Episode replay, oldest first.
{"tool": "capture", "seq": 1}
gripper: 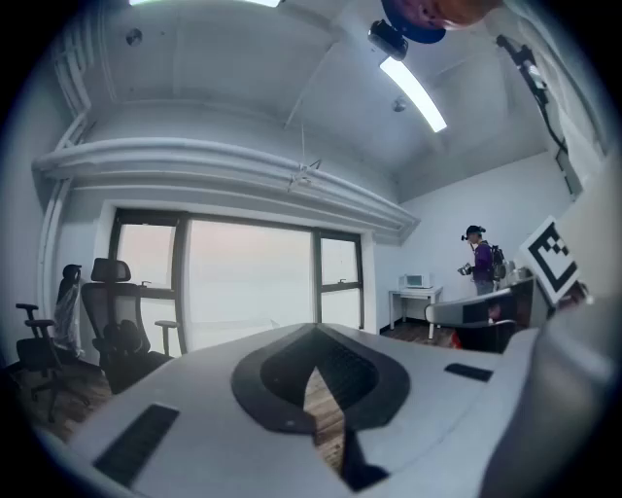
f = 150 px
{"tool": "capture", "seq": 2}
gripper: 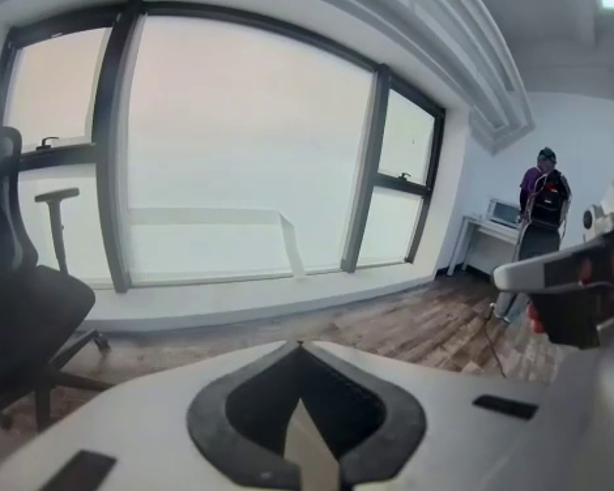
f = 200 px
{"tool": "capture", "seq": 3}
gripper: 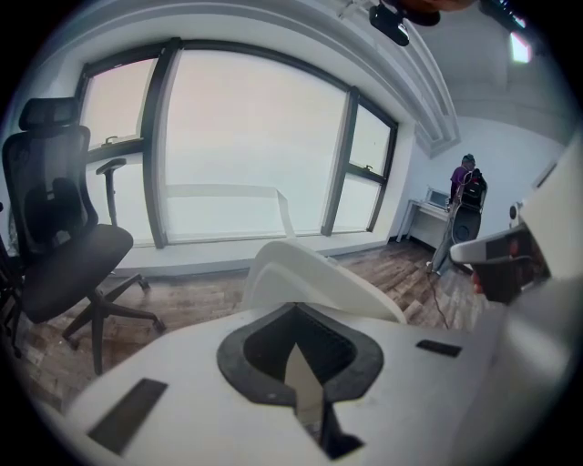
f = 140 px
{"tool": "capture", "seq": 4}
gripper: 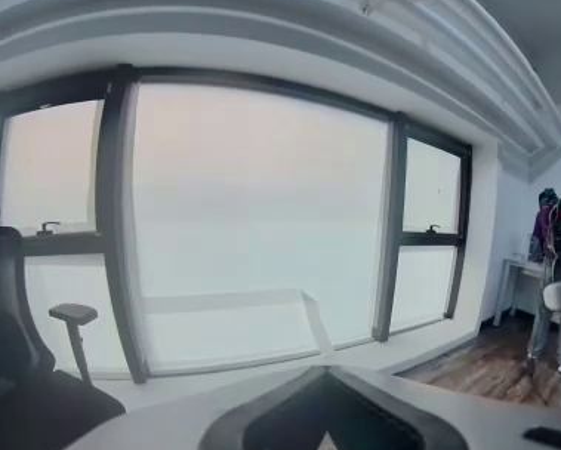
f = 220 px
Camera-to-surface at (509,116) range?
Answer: The camera is 1.23 metres from the surface at (509,116).
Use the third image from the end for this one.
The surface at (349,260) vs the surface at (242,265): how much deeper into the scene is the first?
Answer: Close to 0.33 metres.
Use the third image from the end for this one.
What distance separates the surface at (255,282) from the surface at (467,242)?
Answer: 2.59 metres
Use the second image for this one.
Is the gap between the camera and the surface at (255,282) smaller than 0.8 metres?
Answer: no
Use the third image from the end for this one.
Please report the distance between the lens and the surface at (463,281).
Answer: I'd say 2.03 metres.
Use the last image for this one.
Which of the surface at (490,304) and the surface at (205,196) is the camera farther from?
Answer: It's the surface at (490,304).
